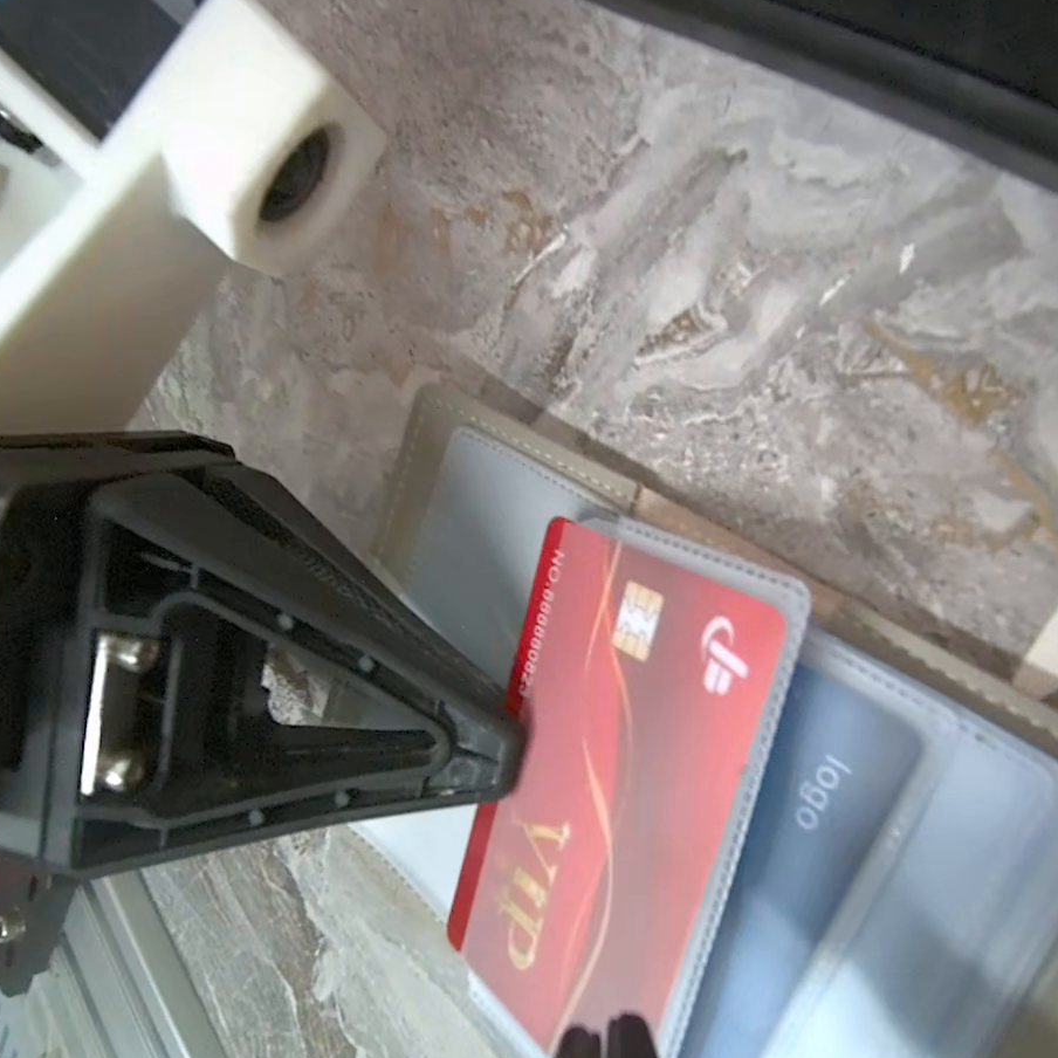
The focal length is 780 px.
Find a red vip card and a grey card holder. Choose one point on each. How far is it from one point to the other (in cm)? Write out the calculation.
Red vip card: at (651, 652), depth ≈ 13.1 cm
Grey card holder: at (947, 960), depth ≈ 10.9 cm
Offset in the image plane ≈ 5.6 cm
Depth offset = 13.1 - 10.9 = 2.2 cm
Total distance = sqrt(offset in the image plane^2 + depth offset^2) = sqrt(5.6^2 + 2.2^2) = 6.0 cm
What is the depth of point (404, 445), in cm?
18.3
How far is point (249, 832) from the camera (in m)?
0.143
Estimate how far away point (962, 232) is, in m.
0.118
